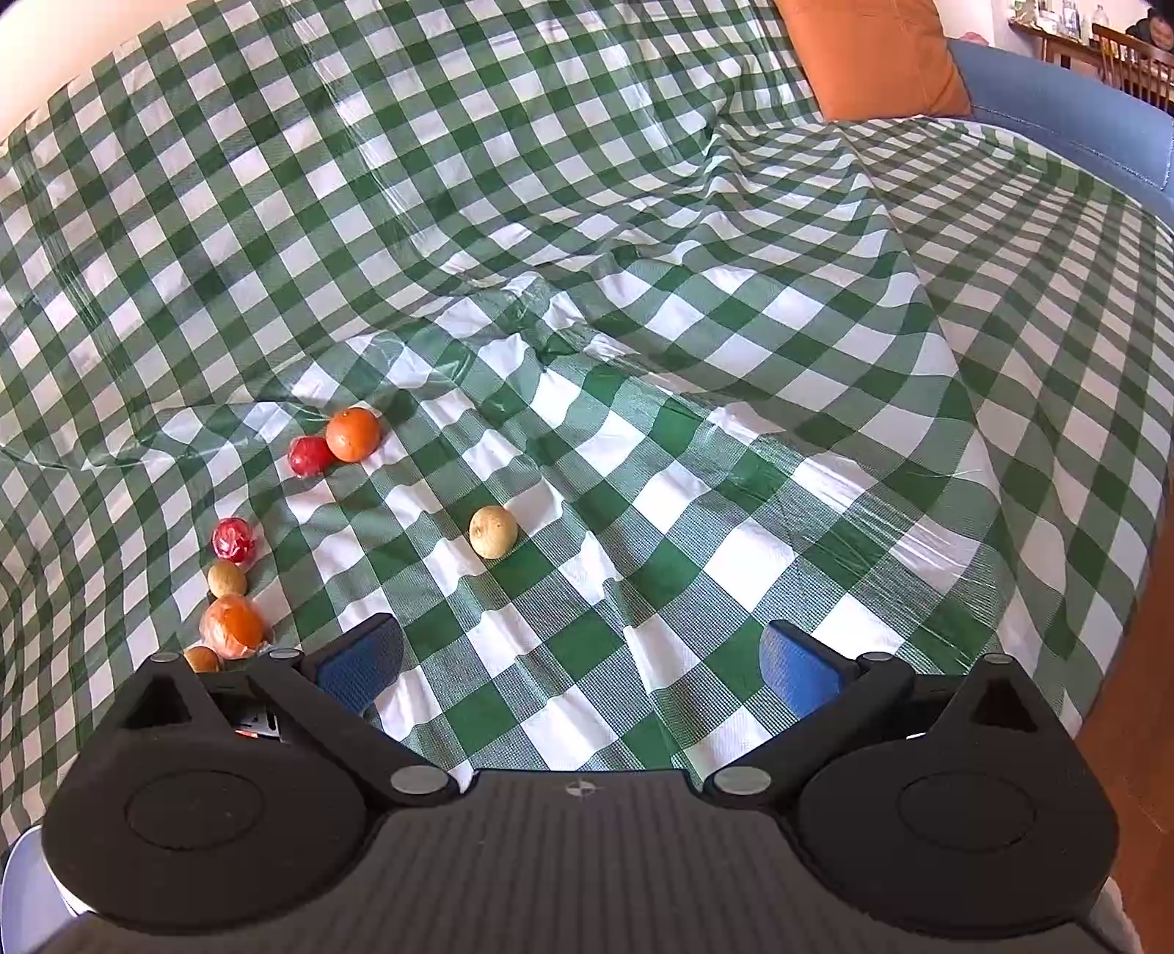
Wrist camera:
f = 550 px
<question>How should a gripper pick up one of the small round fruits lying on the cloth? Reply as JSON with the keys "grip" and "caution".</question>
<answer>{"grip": "close both fingers gently around its sides", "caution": "avoid squeezing hard, as it could bruise or roll away"}</answer>
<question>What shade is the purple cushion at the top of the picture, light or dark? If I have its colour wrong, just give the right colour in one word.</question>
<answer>Orange</answer>
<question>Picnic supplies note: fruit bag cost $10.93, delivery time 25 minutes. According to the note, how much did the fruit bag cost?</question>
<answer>The fruit bag cost $10.93.</answer>
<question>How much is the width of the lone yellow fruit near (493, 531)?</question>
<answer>2.6 cm</answer>
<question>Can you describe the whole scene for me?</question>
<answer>A green and white checked cloth is draped over what looks like a sofa, with several small round fruits in red, orange and tan scattered on its left side. A dark two-fingered gripper reaches in from the bottom edge. In the background at the upper right are a blue armrest and a table with items on it.</answer>
